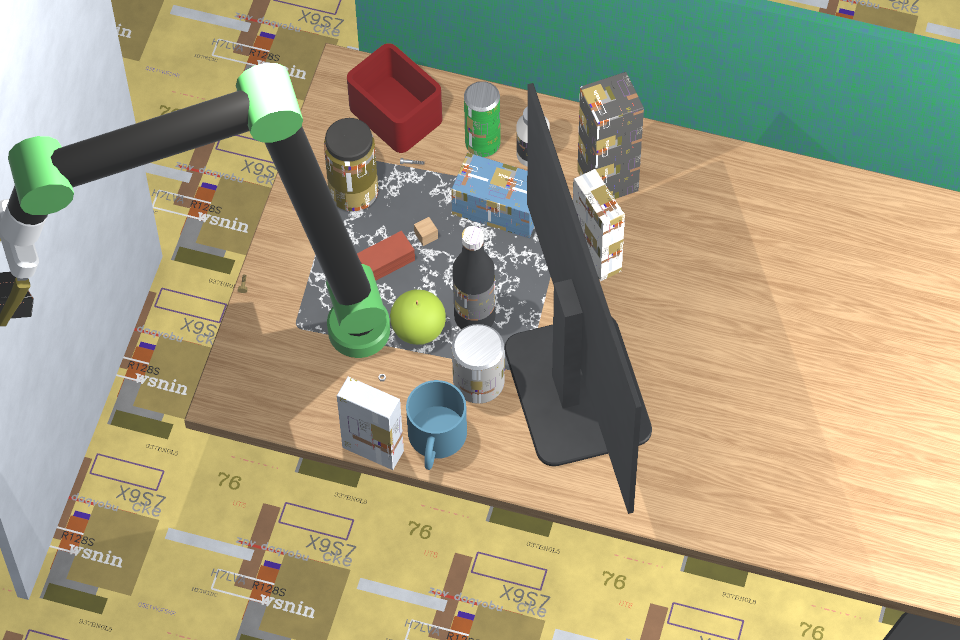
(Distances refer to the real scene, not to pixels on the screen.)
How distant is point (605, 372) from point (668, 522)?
32.0 centimetres

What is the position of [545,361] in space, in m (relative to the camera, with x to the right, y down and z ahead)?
(0.094, 0.060, 4.448)

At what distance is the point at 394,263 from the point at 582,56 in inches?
22.22

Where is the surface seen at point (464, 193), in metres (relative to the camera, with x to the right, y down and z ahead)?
(-0.023, -0.185, 4.514)

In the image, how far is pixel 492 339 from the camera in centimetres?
435.2

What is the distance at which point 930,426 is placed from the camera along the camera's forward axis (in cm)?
440.1

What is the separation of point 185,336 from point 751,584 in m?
1.09

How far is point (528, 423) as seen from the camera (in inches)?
173.24

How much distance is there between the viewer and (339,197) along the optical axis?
14.939 ft

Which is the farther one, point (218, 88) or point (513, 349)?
point (218, 88)

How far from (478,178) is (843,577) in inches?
31.34

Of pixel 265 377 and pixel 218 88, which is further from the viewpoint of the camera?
pixel 218 88

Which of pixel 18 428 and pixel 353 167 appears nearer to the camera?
pixel 353 167

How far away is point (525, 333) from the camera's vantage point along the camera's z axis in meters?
4.47

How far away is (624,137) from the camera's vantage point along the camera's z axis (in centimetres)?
444.7

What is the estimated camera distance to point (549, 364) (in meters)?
4.45

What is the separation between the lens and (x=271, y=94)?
387.2 cm
